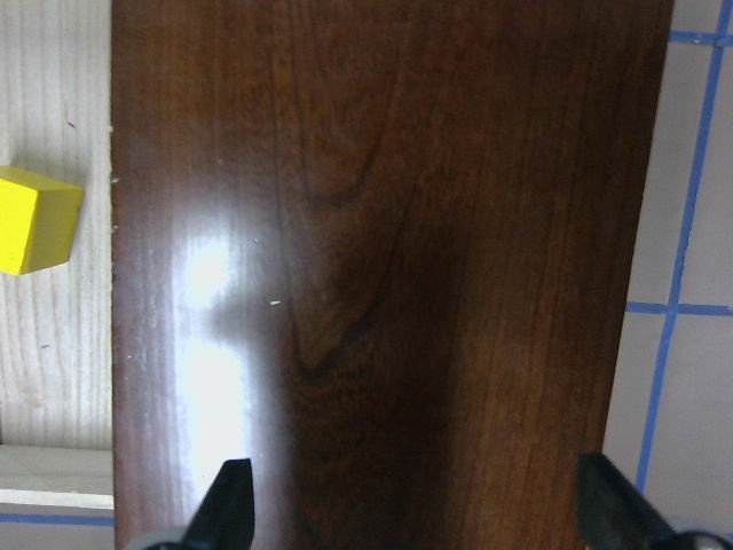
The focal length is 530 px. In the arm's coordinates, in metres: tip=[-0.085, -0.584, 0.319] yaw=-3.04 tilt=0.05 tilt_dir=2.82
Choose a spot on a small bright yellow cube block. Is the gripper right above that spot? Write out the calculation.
Small bright yellow cube block: at (26, 237)
Spot straight below the gripper: (385, 360)
Offset right in the image ≈ -0.197 m
Offset up in the image ≈ 0.065 m
Image right, in the arm's axes = (cos(yaw), sin(yaw)) = (cos(-3.04), sin(-3.04)) = (-0.995, -0.101)
Image up, in the arm's axes = (-sin(yaw), cos(yaw)) = (0.101, -0.995)
Move = offset right · image right + offset up · image up = -0.197 · (-0.995, -0.101) + 0.065 · (0.101, -0.995) = (0.203, -0.045) m
New position = tip + move = (-0.085, -0.584) + (0.203, -0.045) = (0.118, -0.629) m
Distance to move = √(0.203² + (-0.045)²) = 0.208 m
Lined up (within 0.02 m)? 0.208 ≥ 0.02, so no
